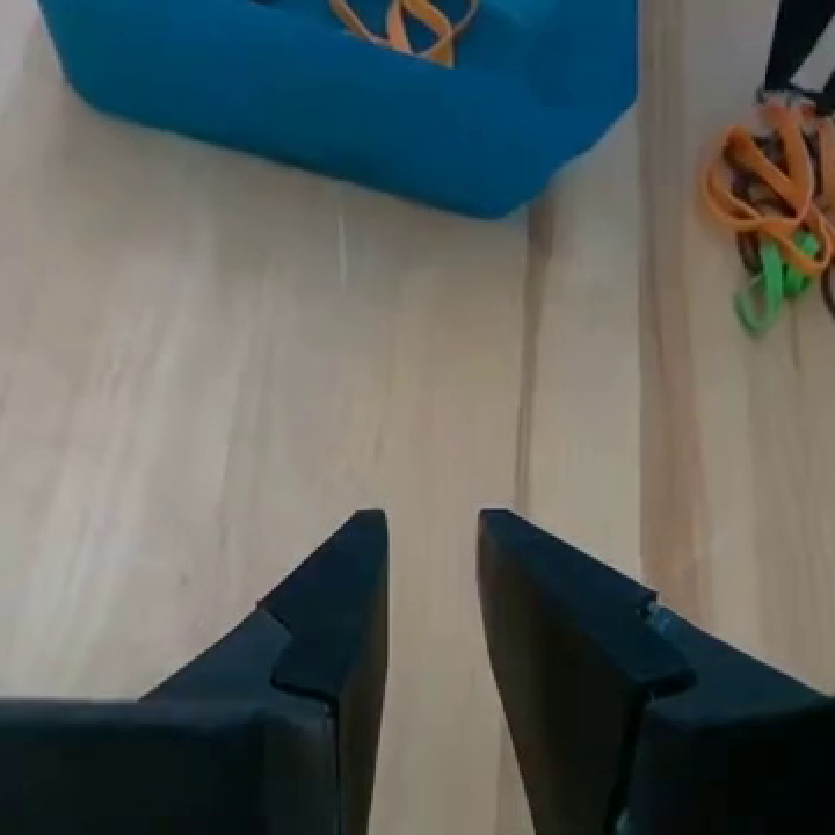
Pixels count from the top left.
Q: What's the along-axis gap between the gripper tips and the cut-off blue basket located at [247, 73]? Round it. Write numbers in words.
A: fifteen centimetres
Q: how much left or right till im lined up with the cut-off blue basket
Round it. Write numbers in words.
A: left by five centimetres
